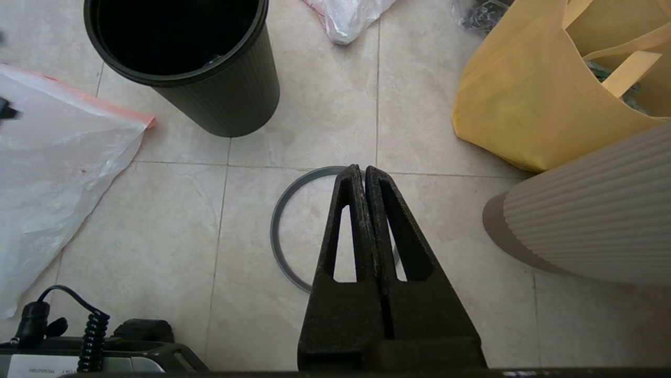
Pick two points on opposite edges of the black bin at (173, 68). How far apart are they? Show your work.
True span ≈ 24.4 cm
Edge pixels: (112, 68), (275, 68)
Span in the image = 275 - 112 = 163 px
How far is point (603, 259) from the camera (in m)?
0.417
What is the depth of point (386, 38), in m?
0.736
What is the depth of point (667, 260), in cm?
33.9
